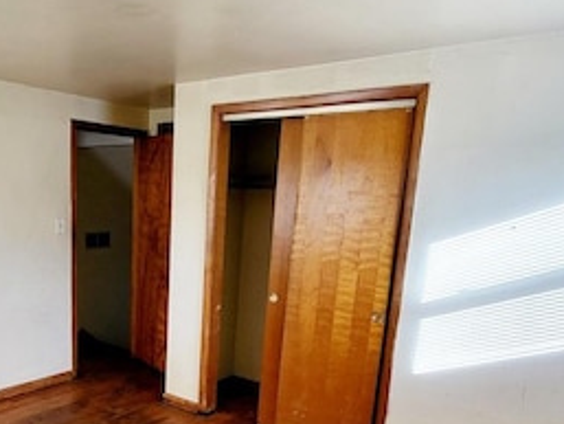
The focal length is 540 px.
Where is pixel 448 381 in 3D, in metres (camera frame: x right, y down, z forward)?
(0.83, 0.91, 3.02)

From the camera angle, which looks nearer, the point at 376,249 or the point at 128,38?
the point at 128,38

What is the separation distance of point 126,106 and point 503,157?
9.66 ft

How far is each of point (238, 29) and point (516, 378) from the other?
6.91ft

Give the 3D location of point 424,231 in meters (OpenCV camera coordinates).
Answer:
(0.69, 0.14, 3.12)

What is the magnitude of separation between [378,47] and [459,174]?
0.74m

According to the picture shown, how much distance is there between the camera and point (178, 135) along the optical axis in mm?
3873

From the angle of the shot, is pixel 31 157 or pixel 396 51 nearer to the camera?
pixel 396 51

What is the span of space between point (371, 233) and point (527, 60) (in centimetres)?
101

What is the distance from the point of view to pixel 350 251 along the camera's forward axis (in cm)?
334

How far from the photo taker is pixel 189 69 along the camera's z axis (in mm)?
3465

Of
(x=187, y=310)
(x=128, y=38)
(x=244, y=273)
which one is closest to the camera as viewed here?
(x=128, y=38)

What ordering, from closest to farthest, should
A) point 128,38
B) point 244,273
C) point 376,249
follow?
point 128,38 → point 376,249 → point 244,273

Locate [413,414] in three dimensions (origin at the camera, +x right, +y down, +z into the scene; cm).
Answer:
(69, 113, 309)

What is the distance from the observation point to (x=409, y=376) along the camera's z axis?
10.2 feet

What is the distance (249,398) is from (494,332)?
1.99 metres

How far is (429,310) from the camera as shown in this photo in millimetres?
3094

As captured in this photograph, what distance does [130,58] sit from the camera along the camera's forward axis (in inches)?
123

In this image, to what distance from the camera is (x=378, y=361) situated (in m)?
3.22

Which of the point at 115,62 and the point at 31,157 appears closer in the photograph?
the point at 115,62

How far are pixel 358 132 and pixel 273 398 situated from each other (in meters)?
1.71

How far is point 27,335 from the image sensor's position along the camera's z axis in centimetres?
378

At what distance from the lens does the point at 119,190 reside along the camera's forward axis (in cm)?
545
